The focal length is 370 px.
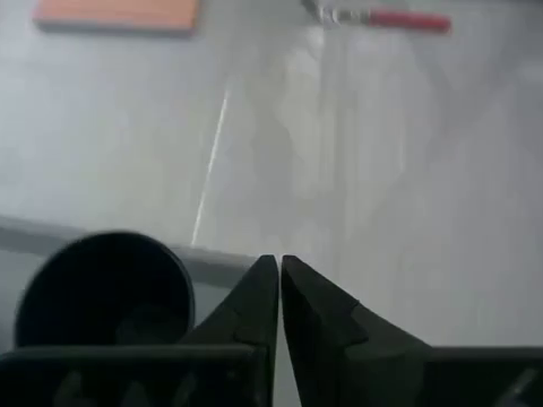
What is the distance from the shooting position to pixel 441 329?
289 millimetres

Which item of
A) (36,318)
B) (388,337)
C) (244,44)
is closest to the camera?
(388,337)

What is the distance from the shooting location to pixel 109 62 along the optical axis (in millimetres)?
376

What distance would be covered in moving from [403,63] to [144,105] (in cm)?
28.1

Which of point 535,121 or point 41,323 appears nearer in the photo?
point 41,323

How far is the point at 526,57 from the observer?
43.3 cm

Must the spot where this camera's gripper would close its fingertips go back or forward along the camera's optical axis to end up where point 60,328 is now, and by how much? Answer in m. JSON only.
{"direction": "forward", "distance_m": 0.087}

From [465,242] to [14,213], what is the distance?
0.386 meters

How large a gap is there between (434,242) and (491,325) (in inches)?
2.92

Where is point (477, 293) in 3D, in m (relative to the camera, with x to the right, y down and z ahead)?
(0.165, 0.072, 0.304)

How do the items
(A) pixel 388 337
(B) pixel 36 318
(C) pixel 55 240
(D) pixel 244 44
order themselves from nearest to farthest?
(A) pixel 388 337
(B) pixel 36 318
(C) pixel 55 240
(D) pixel 244 44

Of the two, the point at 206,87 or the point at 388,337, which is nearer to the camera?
the point at 388,337

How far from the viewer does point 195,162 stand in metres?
0.332

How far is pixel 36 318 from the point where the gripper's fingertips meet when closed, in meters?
0.145

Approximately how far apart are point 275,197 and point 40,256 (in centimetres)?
20.2

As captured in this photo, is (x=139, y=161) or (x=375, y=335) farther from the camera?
(x=139, y=161)

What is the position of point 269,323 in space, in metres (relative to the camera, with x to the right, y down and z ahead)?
(0.000, 0.022, 0.065)

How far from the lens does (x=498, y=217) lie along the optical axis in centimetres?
33.6

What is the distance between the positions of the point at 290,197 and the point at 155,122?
0.489 ft

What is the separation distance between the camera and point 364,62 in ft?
1.337

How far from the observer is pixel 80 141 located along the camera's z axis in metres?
0.331

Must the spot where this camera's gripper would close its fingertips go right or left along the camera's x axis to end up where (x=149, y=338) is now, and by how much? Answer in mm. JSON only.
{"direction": "left", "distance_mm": 91}

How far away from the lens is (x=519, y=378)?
37 millimetres

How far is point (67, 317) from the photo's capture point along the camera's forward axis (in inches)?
7.99

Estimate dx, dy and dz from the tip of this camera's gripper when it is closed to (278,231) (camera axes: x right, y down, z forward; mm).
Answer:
(4, 3, 202)

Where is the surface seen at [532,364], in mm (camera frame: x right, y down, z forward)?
(25, 16, 37)

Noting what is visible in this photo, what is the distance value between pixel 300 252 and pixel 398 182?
0.382ft
